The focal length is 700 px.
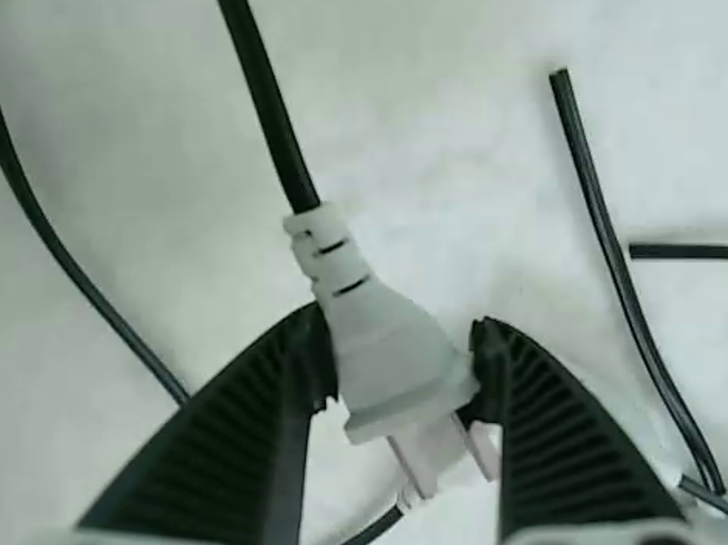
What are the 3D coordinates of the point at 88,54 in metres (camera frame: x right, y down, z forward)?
(-0.063, -0.050, 0.164)

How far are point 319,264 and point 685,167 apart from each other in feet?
0.36

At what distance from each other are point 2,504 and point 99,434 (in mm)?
35

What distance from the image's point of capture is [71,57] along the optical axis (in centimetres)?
16.4

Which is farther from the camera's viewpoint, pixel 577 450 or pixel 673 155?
pixel 673 155

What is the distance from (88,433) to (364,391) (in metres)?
0.11

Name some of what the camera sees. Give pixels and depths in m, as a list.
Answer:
- white table (722,5): 0.163 m

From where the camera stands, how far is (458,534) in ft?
0.70

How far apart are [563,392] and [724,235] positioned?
105 mm

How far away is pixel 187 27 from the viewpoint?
0.16 m

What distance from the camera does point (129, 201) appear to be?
17.5cm

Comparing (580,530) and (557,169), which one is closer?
(580,530)

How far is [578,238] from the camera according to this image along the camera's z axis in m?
0.18

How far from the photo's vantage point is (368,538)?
208 millimetres

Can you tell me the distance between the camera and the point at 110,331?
18.8 centimetres

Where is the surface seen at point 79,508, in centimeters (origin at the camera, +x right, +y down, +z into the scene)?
(-8.0, 6.6, 20.6)

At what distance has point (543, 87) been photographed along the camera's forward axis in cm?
16.8

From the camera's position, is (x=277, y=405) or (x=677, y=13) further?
(x=677, y=13)
